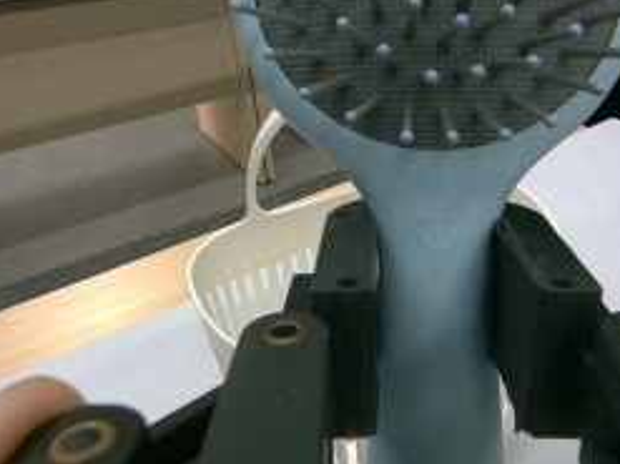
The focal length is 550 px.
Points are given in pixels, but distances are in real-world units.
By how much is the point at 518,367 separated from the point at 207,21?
1.65 metres

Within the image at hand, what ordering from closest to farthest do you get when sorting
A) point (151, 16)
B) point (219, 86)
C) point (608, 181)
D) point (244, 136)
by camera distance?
point (608, 181), point (151, 16), point (219, 86), point (244, 136)

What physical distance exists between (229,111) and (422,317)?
1.94m

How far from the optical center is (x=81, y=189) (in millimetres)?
2039

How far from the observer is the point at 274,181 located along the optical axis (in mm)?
1940

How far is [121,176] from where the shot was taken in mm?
2086

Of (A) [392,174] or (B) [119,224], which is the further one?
(B) [119,224]

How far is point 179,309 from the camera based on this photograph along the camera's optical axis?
37.5 cm

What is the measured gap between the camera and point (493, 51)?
7.9 centimetres

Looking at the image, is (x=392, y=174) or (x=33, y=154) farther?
(x=33, y=154)

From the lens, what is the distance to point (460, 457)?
88 millimetres

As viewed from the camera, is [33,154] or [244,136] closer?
[244,136]

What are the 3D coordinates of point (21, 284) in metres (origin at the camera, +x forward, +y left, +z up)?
(1.611, 0.777, -0.141)

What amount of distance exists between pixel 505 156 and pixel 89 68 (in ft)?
5.25

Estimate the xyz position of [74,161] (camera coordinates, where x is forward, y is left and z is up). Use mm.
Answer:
(2224, 894, 273)

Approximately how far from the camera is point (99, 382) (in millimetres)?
330

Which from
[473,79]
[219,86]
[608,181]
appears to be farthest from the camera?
[219,86]

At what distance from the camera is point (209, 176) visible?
6.661ft

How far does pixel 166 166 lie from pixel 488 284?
213.4 cm

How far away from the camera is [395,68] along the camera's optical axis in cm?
8.3

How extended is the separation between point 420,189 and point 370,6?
29 mm

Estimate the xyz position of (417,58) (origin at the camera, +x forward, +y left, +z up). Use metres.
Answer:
(0.081, -0.017, 0.027)

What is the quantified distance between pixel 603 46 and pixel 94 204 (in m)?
2.01
